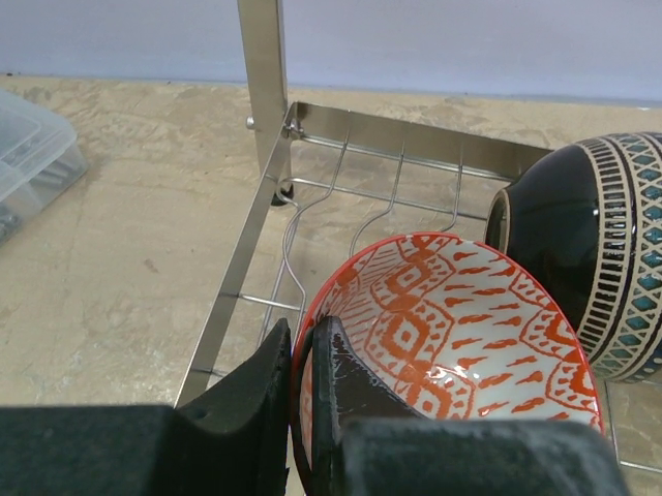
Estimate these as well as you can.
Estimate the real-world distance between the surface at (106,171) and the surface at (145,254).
~86 mm
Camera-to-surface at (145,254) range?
~291 mm
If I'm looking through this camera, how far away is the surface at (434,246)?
~161 mm
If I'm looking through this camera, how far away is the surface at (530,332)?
~164 mm
